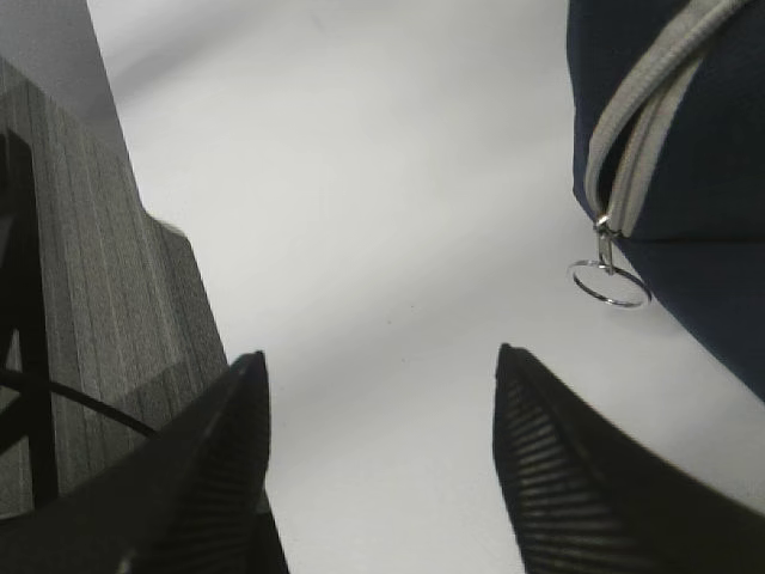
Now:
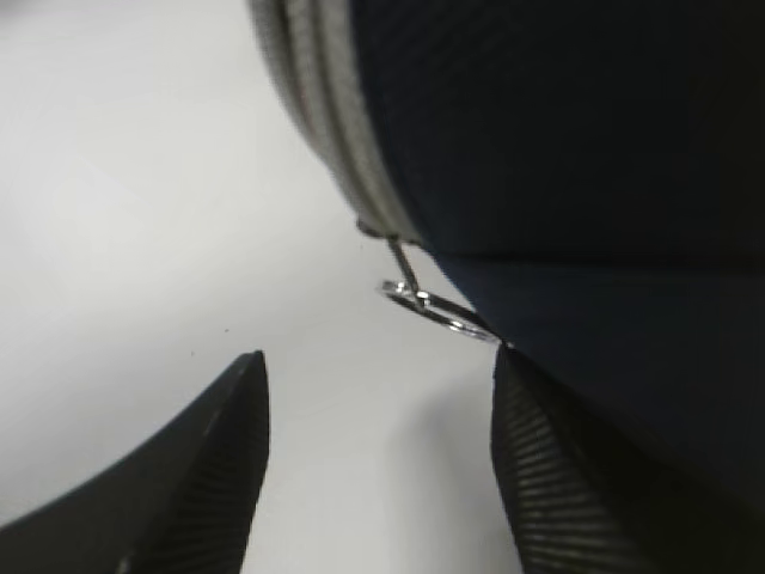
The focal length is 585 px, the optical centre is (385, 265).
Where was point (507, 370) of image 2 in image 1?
on the gripper
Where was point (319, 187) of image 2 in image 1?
[467, 203]
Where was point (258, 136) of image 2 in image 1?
[412, 168]
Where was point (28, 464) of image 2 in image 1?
[281, 398]
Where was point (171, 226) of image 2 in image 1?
[355, 234]
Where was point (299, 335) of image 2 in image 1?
[470, 305]
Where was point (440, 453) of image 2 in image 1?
[584, 375]
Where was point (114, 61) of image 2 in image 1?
[278, 111]
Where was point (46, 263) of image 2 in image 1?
[259, 263]
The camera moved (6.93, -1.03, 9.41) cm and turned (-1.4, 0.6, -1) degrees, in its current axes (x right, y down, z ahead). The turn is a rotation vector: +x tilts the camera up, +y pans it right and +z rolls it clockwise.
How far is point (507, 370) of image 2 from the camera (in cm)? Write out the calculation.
In image 1: it moves with the camera, so can't triangulate
Estimated depth ≈ 10.6 cm
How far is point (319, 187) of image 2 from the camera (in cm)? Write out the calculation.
In image 1: (467, 203)
Lens distortion: small
With the camera's turn undone = (467, 203) rotated by (1.4, -0.6, 1) degrees = (462, 190)
Shift in x = 462 - 319 = 143 px
Pixels from centre = 462 - 385 = 77 px
Depth = (focal length * move right - pixels from centre * move ahead) / shift = (585 * 6.93 - 77 * 9.41) / 143 = (4054.05 - 724.57) / 143 = 3329.48 / 143 = 23.3 cm
